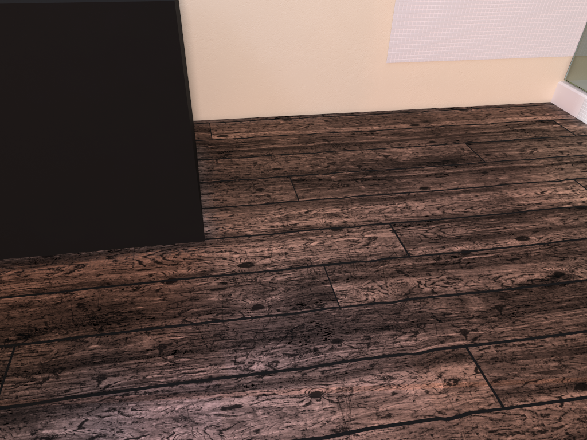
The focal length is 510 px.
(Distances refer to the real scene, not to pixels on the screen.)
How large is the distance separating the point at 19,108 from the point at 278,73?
1.46 metres

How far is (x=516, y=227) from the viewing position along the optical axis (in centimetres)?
189

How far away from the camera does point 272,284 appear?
1603 millimetres

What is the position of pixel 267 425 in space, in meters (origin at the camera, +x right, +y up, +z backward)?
(-0.06, -0.44, -1.21)

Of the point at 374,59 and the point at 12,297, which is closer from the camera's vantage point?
the point at 12,297

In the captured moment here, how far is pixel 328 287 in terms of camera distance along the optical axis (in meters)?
1.60

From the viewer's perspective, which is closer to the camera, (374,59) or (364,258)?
(364,258)

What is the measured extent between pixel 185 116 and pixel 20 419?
891 mm

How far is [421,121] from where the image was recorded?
270 cm

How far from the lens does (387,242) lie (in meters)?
1.80

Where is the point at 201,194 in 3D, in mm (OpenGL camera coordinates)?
(-369, 184, -2037)

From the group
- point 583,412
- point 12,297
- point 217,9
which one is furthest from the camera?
point 217,9

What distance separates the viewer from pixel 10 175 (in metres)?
1.48

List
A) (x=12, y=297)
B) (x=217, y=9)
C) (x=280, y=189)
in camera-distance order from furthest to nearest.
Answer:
(x=217, y=9), (x=280, y=189), (x=12, y=297)

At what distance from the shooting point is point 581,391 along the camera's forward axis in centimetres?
130

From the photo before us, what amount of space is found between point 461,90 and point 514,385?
1.96 metres

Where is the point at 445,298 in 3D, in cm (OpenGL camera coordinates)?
(47, -18, -157)

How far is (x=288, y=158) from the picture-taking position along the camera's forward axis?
7.57ft

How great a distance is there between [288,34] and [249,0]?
24 cm

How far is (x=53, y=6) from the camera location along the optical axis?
123 centimetres

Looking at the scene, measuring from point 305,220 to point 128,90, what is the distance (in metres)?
0.79

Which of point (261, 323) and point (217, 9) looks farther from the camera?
point (217, 9)

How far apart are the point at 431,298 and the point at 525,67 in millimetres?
1872
